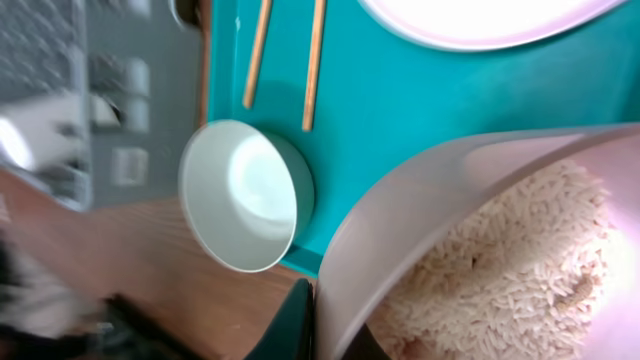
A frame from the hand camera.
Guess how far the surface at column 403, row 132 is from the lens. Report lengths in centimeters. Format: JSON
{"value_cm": 23.0}

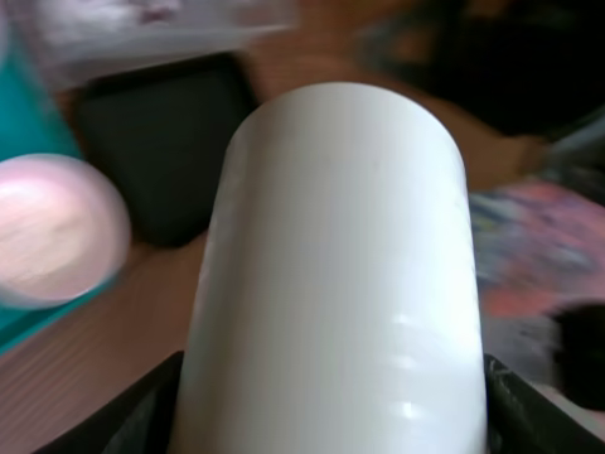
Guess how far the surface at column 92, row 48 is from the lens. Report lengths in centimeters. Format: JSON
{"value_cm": 40.6}

